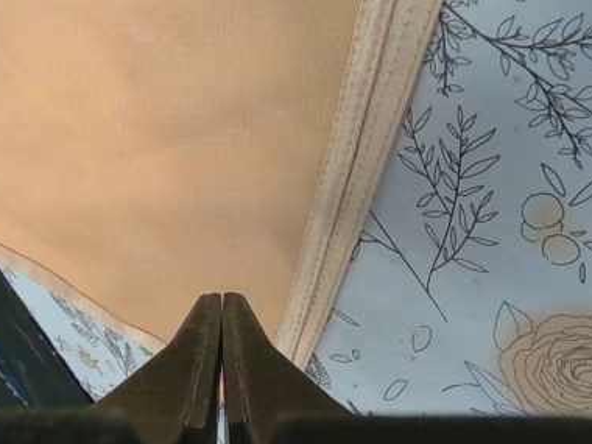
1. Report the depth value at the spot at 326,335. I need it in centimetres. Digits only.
20.2
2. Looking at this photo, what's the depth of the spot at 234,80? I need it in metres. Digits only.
0.171
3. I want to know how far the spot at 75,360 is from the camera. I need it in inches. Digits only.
11.7
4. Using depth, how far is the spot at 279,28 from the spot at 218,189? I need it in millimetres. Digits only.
57
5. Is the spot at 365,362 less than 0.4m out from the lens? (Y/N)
Y.
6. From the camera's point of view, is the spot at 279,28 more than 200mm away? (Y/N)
N.
